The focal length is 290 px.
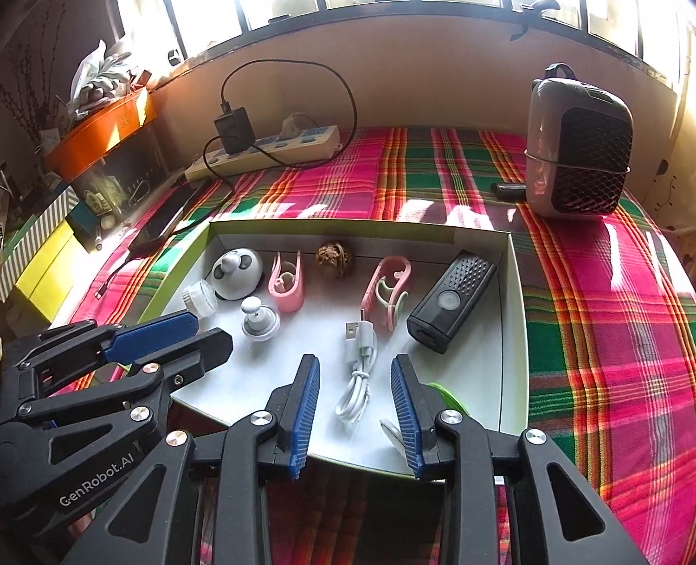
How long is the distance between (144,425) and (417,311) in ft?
0.450

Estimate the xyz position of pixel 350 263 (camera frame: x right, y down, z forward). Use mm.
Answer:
(2, -13, 193)

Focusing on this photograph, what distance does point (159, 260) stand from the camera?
275 mm

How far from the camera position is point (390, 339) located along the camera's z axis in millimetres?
167

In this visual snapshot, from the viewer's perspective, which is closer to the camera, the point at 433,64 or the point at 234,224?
the point at 234,224

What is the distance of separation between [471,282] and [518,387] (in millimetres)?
67

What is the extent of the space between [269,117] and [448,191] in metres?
0.354

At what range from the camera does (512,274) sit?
0.147 meters

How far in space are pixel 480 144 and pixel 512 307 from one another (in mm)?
298

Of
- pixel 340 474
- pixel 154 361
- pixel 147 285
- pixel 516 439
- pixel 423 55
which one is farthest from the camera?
pixel 423 55

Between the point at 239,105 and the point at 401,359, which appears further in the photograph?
the point at 239,105

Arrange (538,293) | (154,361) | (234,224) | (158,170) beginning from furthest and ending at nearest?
(158,170) → (234,224) → (538,293) → (154,361)

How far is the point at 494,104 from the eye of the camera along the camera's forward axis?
34.0cm

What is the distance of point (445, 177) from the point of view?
0.284 metres

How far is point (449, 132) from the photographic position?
37.4cm

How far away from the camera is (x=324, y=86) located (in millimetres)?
379

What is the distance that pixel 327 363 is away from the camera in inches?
6.44

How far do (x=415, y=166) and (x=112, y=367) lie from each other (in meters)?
0.383

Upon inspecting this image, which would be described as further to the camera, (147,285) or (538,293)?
(147,285)

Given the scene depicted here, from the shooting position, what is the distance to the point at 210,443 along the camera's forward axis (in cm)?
6.8

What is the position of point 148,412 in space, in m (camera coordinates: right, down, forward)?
(-0.066, 0.042, 0.070)

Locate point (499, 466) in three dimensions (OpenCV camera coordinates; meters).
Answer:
(0.043, 0.052, 0.060)

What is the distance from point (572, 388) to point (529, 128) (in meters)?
0.205
